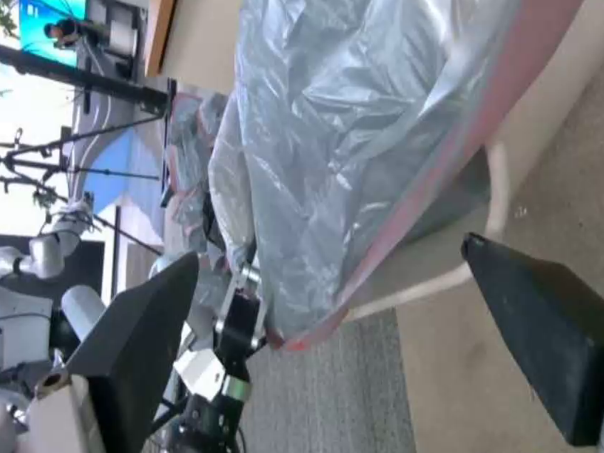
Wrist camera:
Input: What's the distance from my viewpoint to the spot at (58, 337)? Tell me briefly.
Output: The spot at (58, 337) sits about 1.402m away.
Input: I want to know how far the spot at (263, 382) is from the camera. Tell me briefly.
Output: The spot at (263, 382) sits about 1.042m away.
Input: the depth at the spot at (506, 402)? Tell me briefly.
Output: Roughly 0.441m from the viewpoint.
